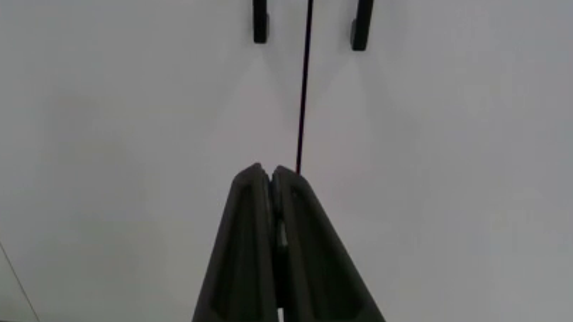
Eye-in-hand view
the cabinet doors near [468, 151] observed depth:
17 inches
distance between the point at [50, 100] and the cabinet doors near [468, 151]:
15 inches
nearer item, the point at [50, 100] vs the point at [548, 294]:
the point at [50, 100]
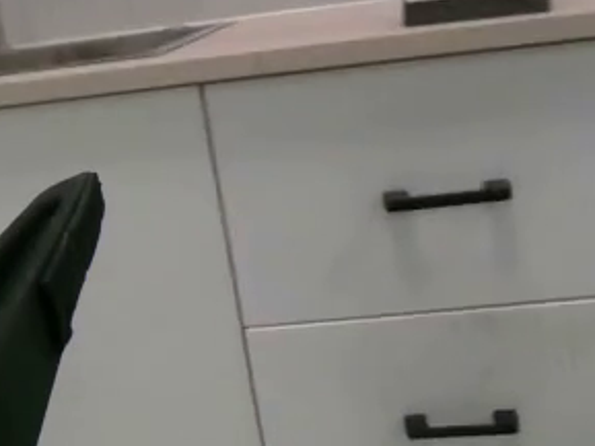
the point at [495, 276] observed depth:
23 inches
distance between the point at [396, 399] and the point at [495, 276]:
6 inches
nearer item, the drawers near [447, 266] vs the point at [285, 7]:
the drawers near [447, 266]
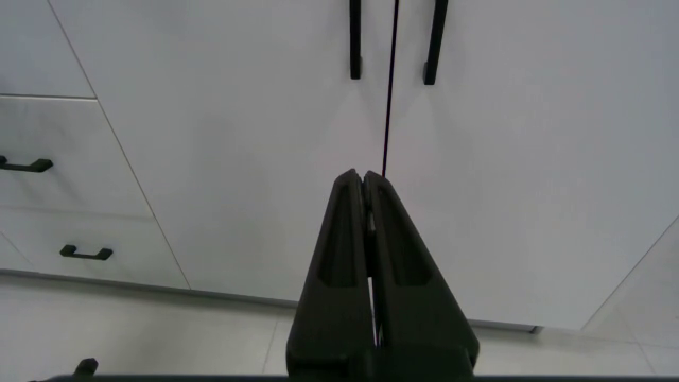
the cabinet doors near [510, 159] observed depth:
16 inches
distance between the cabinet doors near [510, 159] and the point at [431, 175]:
4 inches
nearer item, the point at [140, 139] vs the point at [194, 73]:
the point at [194, 73]
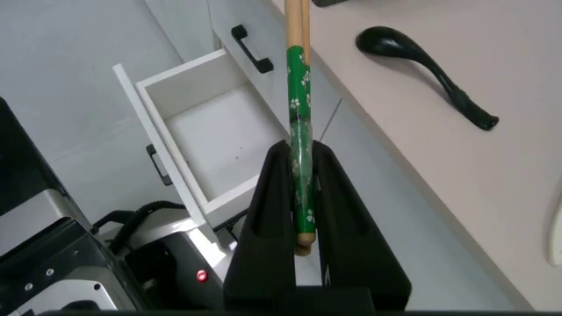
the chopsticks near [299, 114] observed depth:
4 inches
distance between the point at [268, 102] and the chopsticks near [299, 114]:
16 inches
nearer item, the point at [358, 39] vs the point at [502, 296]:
the point at [502, 296]
